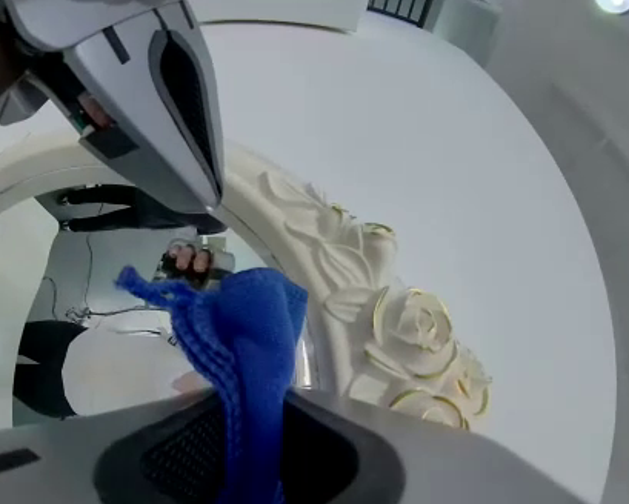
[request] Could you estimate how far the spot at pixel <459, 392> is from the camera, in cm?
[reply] About 10.1cm
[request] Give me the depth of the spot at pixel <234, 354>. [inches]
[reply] About 3.3in
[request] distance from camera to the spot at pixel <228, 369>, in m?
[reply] About 0.081m
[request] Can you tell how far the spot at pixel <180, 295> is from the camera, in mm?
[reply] About 91mm
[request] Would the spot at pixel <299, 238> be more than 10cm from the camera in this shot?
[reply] Yes
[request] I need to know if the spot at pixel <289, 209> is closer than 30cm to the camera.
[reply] Yes
